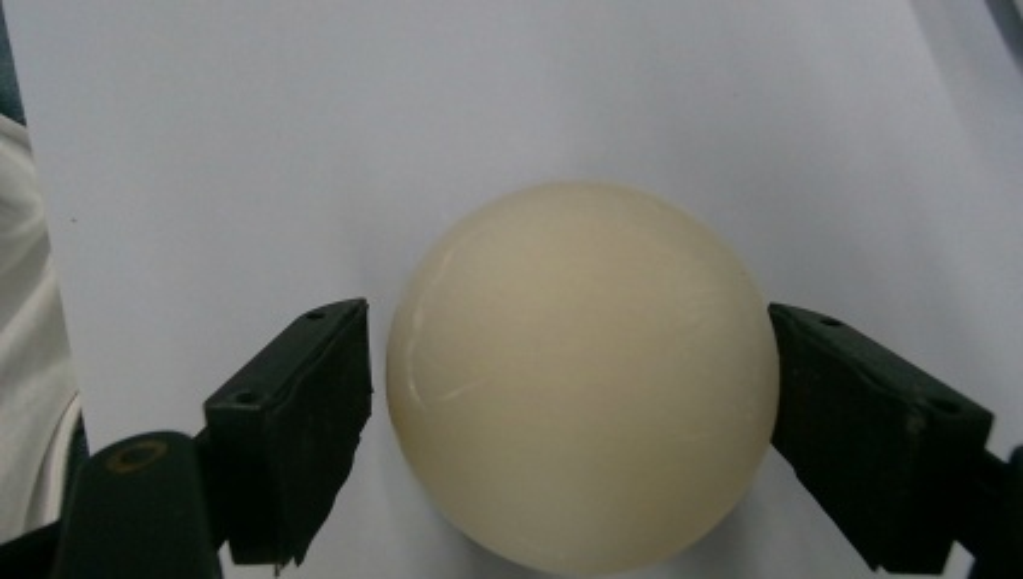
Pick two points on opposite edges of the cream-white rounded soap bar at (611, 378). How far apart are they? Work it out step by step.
Actual span ≈ 6.1 cm
Opposite edges: (387, 378), (778, 378)
Apparent span = 778 - 387 = 391 px
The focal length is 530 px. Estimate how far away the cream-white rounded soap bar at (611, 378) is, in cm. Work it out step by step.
Depth = focal length · actual span / apparent span = 530 · 6.1 / 391 = 8.3 cm
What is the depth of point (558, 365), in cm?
8.2
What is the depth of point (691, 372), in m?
0.081
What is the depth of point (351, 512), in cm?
11.5
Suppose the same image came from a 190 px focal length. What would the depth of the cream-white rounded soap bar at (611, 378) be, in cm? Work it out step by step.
Depth = focal length · actual span / apparent span = 190 · 6.1 / 391 = 3.0 cm
